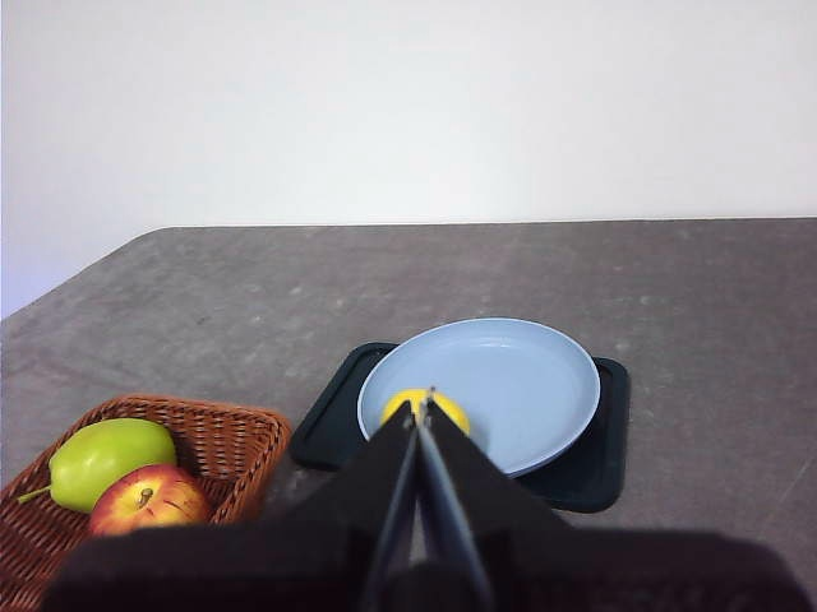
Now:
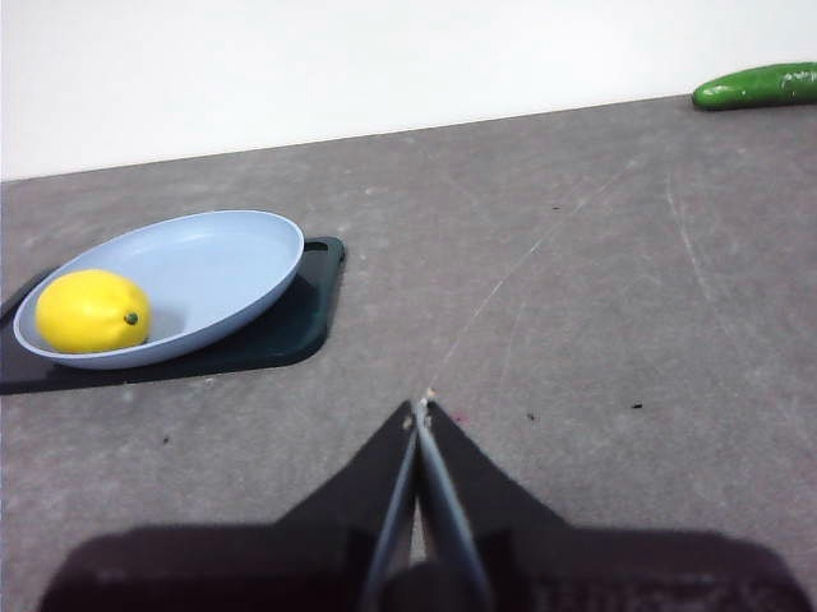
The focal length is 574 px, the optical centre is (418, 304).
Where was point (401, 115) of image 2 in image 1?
[675, 204]
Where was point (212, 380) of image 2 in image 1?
hidden
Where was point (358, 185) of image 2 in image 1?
[632, 290]
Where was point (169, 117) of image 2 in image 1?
[449, 188]
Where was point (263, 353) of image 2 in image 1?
[564, 496]
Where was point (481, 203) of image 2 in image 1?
[777, 343]
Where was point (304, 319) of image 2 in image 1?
[598, 462]
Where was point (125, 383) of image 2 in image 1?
hidden
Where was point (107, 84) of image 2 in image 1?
[403, 157]
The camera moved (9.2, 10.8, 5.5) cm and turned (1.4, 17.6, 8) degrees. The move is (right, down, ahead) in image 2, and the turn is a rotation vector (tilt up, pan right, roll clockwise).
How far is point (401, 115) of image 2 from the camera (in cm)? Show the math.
Same point in image 1: (675, 204)
Lens distortion: small
Corrected for the turn = (675, 204) rotated by (-1.4, -17.6, -8) degrees = (470, 205)
Disparity in y = 205 - 115 = 90 px
Pixels from centre = 205 - 304 = -99 px
Depth = (focal length * move down - pixels from centre * move ahead) / disparity = (574 * 10.8 - (-99) * 5.5) / 90 = (6199.2 - (-544.5)) / 90 = 6743.7 / 90 = 74.9 cm
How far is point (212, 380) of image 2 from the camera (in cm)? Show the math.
Same point in image 1: hidden, so can't triangulate
Estimated depth: about 35.9 cm
